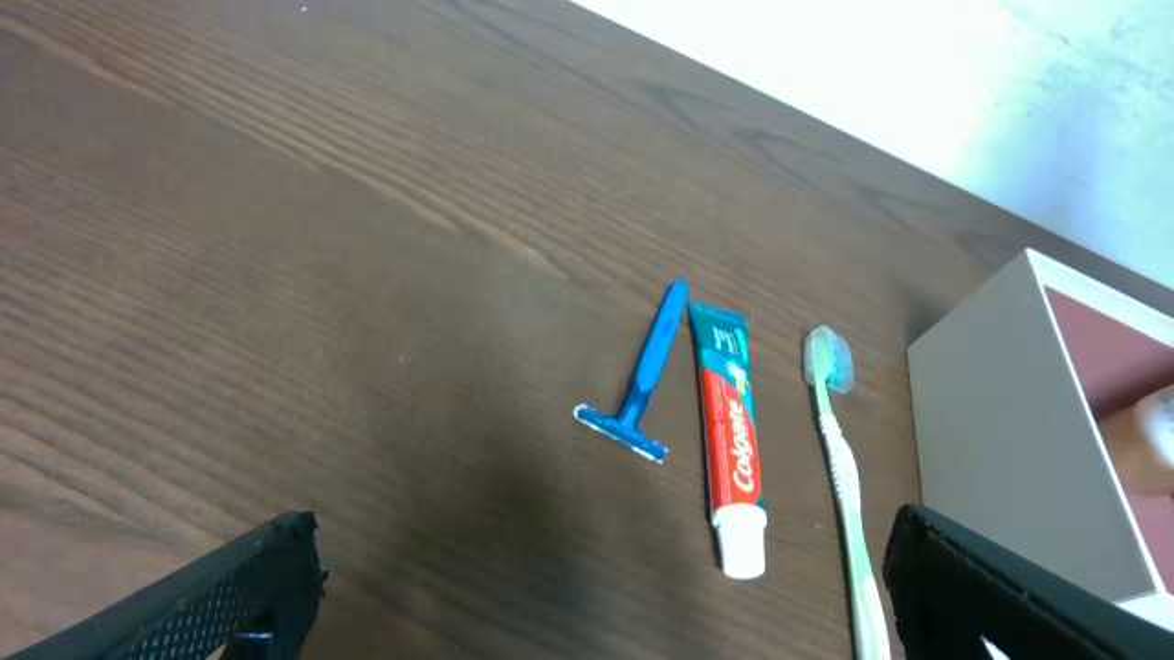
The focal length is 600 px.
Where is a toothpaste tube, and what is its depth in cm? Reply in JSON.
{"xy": [719, 327], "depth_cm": 31.6}
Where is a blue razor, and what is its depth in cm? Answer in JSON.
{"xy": [617, 428], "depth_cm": 26.1}
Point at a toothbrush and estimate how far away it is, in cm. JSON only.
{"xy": [830, 373], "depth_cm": 32.4}
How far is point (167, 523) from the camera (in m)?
0.187
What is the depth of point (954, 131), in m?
0.551
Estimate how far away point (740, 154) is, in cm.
46.9
